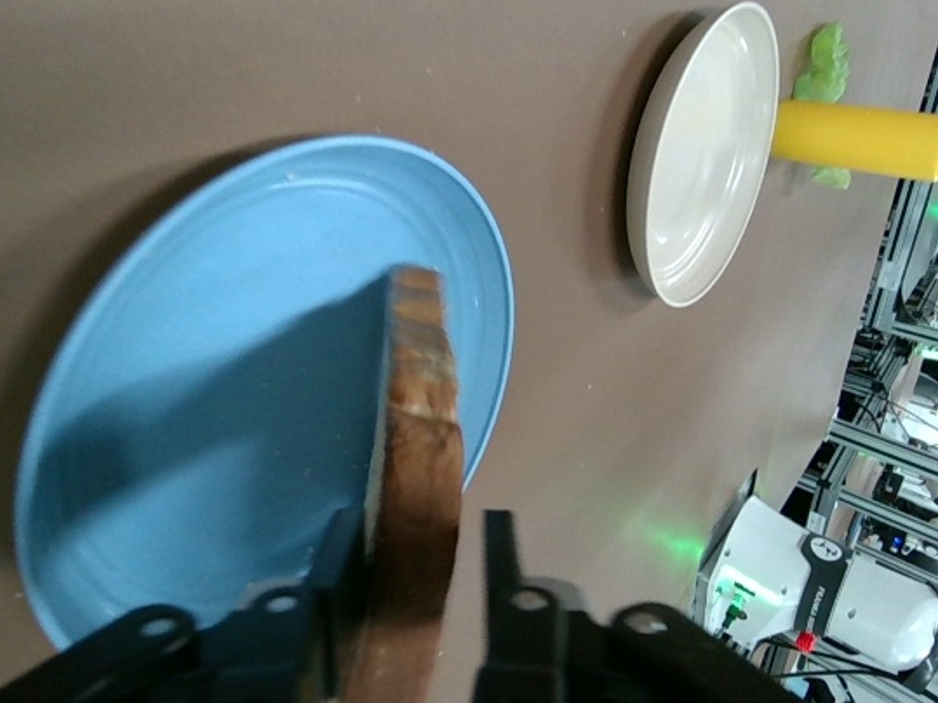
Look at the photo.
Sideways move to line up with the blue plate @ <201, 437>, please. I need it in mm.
Estimate: 75 mm left.

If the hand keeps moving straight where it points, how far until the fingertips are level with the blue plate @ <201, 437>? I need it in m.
Approx. 0.052 m.

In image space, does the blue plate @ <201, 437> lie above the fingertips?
Yes.

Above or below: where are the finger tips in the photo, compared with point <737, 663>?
In the photo, the finger tips are above point <737, 663>.

